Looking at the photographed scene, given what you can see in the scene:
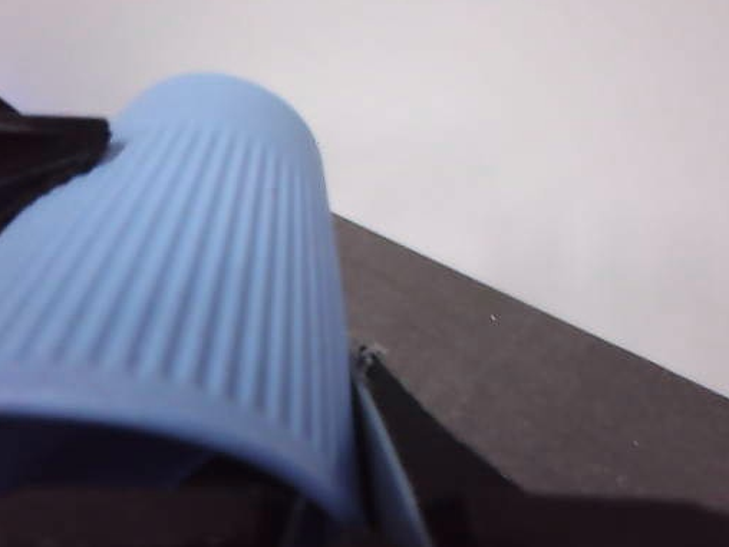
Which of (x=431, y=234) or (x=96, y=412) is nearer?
(x=96, y=412)

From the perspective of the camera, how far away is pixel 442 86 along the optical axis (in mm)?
764

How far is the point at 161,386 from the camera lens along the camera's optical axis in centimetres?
8.1

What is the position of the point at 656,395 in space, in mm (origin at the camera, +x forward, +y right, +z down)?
(726, 319, 133)

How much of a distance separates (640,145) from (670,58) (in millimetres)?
92

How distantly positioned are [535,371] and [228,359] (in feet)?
2.244

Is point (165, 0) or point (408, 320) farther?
point (165, 0)

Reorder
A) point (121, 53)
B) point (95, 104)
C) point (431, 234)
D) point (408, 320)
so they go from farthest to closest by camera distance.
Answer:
point (95, 104) > point (121, 53) > point (431, 234) > point (408, 320)

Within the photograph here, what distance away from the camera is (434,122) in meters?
0.794

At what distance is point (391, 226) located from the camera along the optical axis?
91.1cm

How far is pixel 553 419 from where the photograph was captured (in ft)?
2.226

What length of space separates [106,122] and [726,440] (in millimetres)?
724

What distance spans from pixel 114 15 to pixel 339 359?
41.48 inches

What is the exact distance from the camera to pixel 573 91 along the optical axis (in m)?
0.686

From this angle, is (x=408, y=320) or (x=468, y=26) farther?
(x=408, y=320)

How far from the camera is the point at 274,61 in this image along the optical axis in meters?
0.880

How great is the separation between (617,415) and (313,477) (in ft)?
2.225

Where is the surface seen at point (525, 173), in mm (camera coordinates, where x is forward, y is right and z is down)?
(760, 190, -118)

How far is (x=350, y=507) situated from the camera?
89mm

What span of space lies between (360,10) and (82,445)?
2.370 ft

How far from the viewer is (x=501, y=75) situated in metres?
0.718

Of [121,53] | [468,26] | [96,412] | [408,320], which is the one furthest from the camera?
[121,53]

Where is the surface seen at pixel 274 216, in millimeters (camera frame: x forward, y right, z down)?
(120, -17, -11)
